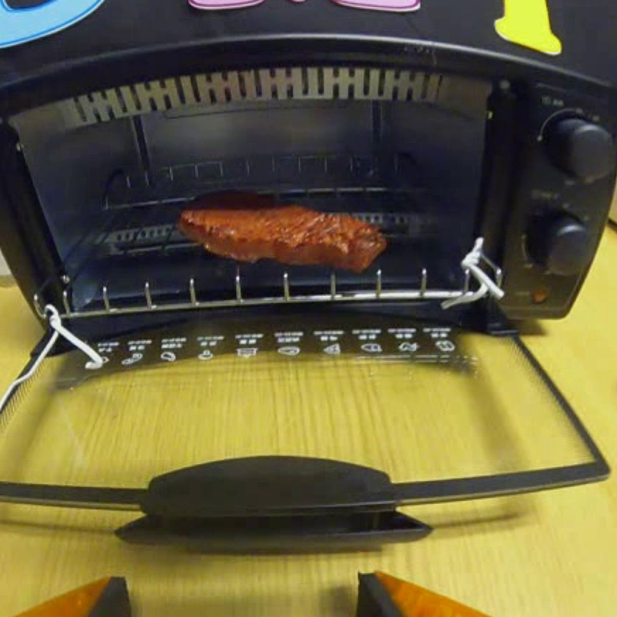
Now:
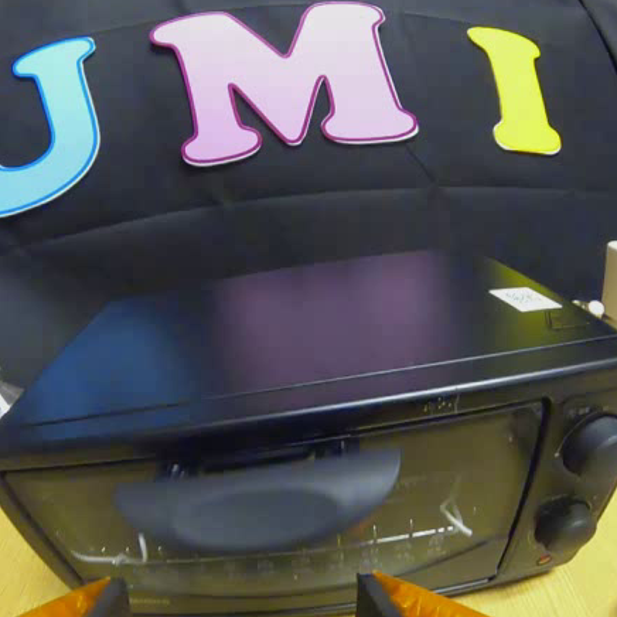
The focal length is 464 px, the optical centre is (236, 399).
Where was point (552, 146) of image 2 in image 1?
[553, 48]
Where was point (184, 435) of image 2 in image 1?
[174, 48]
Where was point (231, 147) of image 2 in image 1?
out of view
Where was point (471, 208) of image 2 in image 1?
hidden
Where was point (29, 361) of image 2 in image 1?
hidden
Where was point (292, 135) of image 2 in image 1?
out of view
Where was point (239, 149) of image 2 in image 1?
out of view
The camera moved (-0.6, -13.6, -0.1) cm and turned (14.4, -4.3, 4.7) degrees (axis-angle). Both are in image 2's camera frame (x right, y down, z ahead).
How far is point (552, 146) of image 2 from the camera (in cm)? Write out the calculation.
In image 1: (553, 48)
Lens distortion: too large to triangulate
Depth by eye ≈ 54.1 cm
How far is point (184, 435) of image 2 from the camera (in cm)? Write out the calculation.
In image 1: (174, 48)
Lens distortion: too large to triangulate
Depth by eye ≈ 17.0 cm
